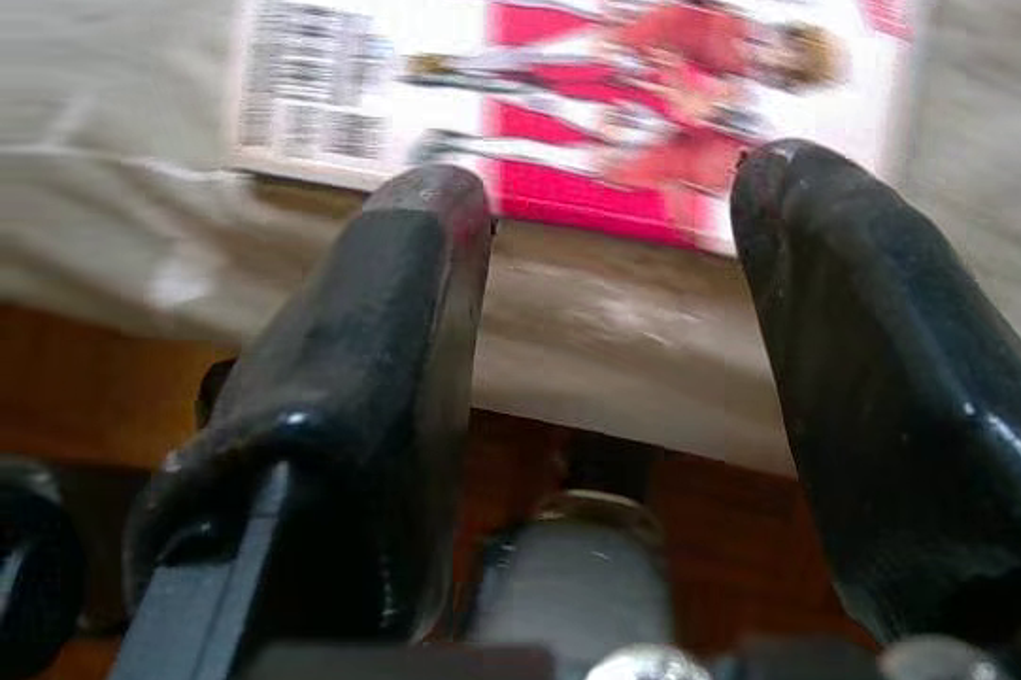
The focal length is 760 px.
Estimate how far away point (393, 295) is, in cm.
6.3
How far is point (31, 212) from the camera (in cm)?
26.7
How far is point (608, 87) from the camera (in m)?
0.229
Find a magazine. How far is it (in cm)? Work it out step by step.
Pixel: (604, 27)
Edges: (233, 55), (912, 55)
Apparent size = 912 - 233 = 679 px
True size ≈ 21.4 cm
Distance from the camera = focal length * true size / apparent size = 760 * 21.4 / 679 = 24.0 cm
